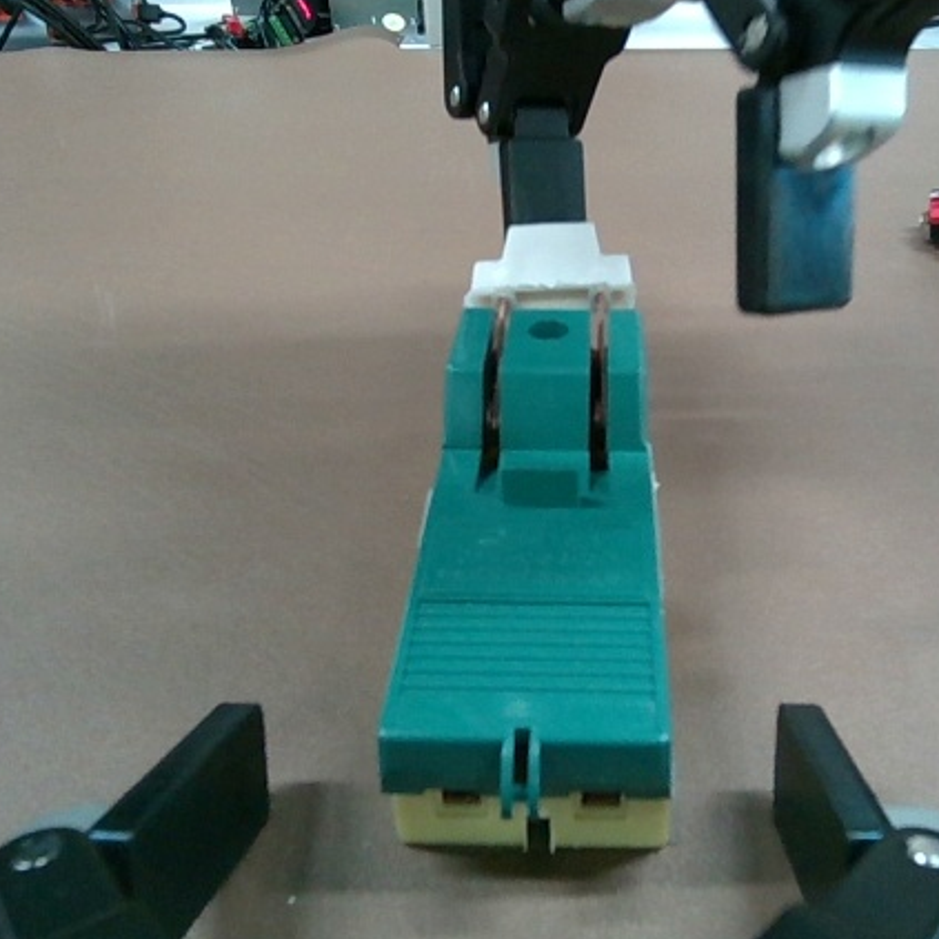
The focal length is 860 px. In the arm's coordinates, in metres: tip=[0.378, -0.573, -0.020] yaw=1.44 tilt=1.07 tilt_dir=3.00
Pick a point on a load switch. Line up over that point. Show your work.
Load switch: pixel (536, 598)
Where the gripper would land: (521, 754)
Gap right in the picture ~ 0.004 m
Gap up in the picture ~ 0.002 m
Picture right, in the arm's axes = (cos(yaw), sin(yaw)) = (cos(1.44), sin(1.44)) = (0.130, 0.991)
Picture up, in the arm's axes = (-sin(yaw), cos(yaw)) = (-0.991, 0.130)
Move = gap right * picture right + gap up * picture up = 0.004 * (0.130, 0.991) + 0.002 * (-0.991, 0.130) = (-0.001, 0.004) m
New position = tip + move = (0.378, -0.573) + (-0.001, 0.004) = (0.377, -0.569) m
Length of the move = sqrt((-0.001)**2 + 0.004**2) = 0.004 m
Lined up already (within 0.02 m)? 0.004 < 0.02, so yes
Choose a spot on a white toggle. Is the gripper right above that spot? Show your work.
White toggle: pixel (551, 269)
Where the gripper would land: (521, 754)
Gap right in the picture ~ 0.006 m
Gap up in the picture ~ 0.088 m
Picture right, in the arm's axes = (cos(yaw), sin(yaw)) = (cos(1.44), sin(1.44)) = (0.130, 0.991)
Picture up, in the arm's axes = (-sin(yaw), cos(yaw)) = (-0.991, 0.130)
Move = gap right * picture right + gap up * picture up = 0.006 * (0.130, 0.991) + 0.088 * (-0.991, 0.130) = (-0.086, 0.017) m
New position = tip + move = (0.378, -0.573) + (-0.086, 0.017) = (0.292, -0.556) m
Length of the move = sqrt((-0.086)**2 + 0.017**2) = 0.088 m
Lined up (within 0.02 m)? 0.088 >= 0.02, so no
